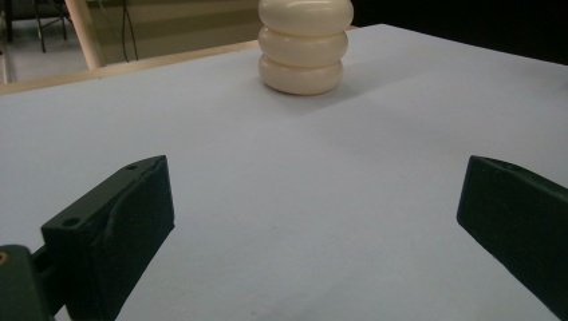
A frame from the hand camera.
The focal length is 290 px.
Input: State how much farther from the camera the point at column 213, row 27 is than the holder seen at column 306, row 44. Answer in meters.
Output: 1.226 m.
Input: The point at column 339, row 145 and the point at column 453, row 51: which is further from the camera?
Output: The point at column 453, row 51.
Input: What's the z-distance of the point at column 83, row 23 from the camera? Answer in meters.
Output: 1.277 m.
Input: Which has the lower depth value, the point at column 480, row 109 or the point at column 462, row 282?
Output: The point at column 462, row 282.
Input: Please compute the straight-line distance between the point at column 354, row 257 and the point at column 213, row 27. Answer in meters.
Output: 1.611 m.
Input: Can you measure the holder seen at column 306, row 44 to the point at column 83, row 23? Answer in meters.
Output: 1.424 m.
